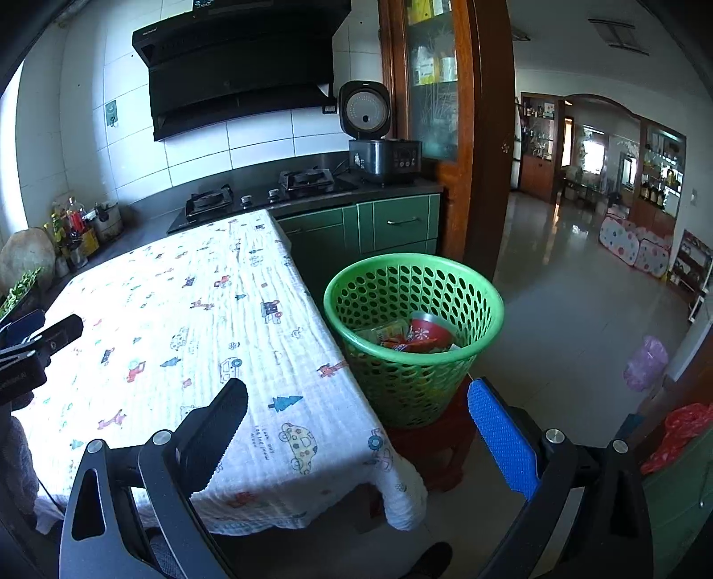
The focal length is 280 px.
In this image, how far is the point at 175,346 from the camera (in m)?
0.30

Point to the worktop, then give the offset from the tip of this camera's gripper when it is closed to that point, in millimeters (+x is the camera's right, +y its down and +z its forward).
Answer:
(187, 312), offset (-258, -23, 235)

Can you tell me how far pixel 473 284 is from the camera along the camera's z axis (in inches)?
17.38

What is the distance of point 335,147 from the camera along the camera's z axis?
1.29 metres

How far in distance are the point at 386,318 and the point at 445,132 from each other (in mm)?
999

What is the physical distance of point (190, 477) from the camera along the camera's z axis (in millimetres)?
57

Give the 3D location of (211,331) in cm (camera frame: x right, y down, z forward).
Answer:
(-18.9, 3.7, 32.6)

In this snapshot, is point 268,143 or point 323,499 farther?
point 268,143

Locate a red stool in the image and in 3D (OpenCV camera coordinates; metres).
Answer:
[428,450], at (0.159, 0.321, 0.523)

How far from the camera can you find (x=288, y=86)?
38.37 inches

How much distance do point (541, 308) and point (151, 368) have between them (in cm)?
196.4

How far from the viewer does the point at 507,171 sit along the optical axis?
98.5 cm

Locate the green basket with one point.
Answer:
(415, 339)

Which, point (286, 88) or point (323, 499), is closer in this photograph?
point (323, 499)

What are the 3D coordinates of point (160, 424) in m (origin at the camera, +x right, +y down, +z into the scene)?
(-0.199, 0.123, 0.208)

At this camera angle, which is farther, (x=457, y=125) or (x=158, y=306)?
(x=457, y=125)

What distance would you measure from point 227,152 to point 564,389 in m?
2.03

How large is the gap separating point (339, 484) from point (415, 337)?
0.28 metres

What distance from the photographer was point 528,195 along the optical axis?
4.11 meters

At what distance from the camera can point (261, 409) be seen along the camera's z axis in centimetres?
23.1
